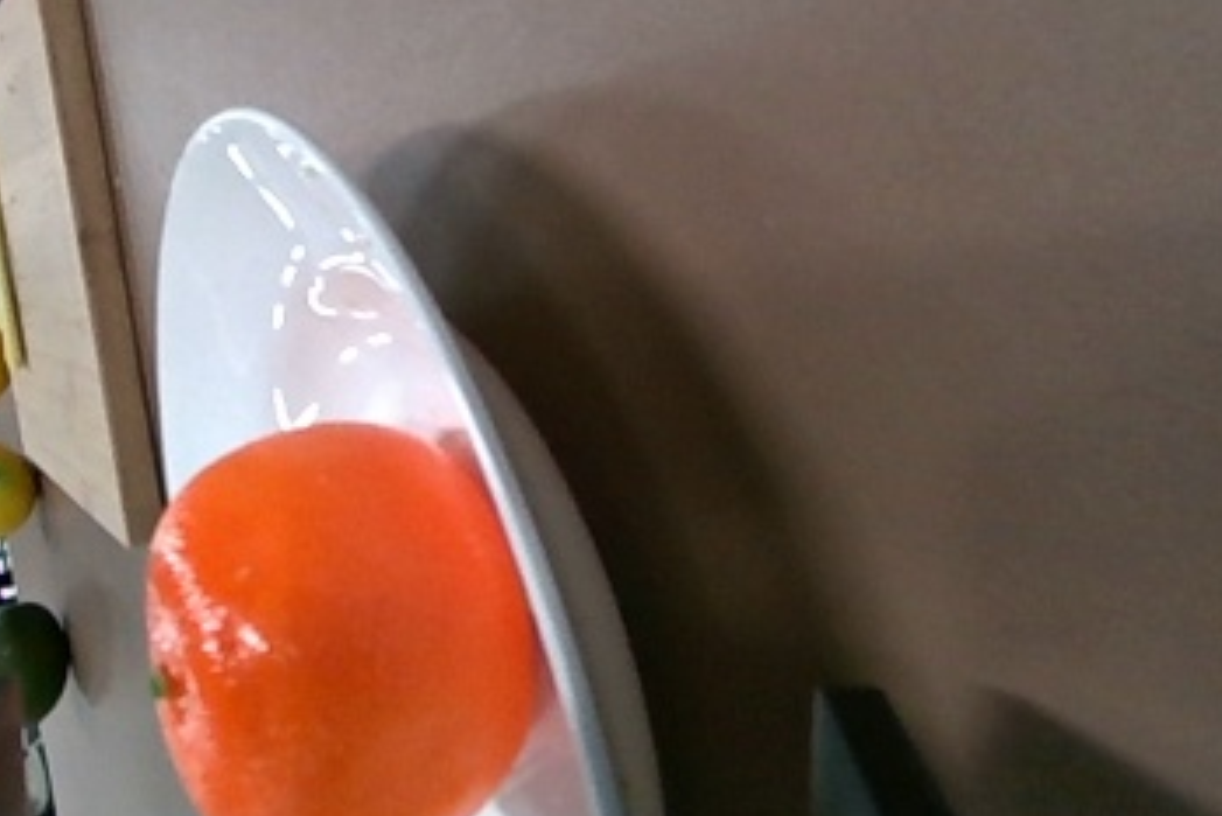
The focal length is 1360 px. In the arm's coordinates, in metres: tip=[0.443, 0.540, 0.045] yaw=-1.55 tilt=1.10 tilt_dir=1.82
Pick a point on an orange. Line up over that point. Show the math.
Orange: pixel (337, 600)
Where the gripper would land: (604, 656)
Error right in the picture ≈ -0.041 m
Error up in the picture ≈ -0.008 m, after correcting for the viewing angle (in raw pixels, the point is above the landing spot)
Picture right, in the arm's axes = (cos(yaw), sin(yaw)) = (cos(-1.55), sin(-1.55)) = (0.021, -1.000)
Picture up, in the arm's axes = (-sin(yaw), cos(yaw)) = (1.000, 0.021)
Move = error right × picture right + error up × picture up = -0.041 × (0.021, -1.000) + (-0.008) × (1.000, 0.021) = (-0.009, 0.041) m
New position = tip + move = (0.443, 0.540) + (-0.009, 0.041) = (0.434, 0.581) m
Distance to move = √((-0.009)² + 0.041²) = 0.042 m
Already lined up (within 0.02 m)? 0.042 ≥ 0.02, so no
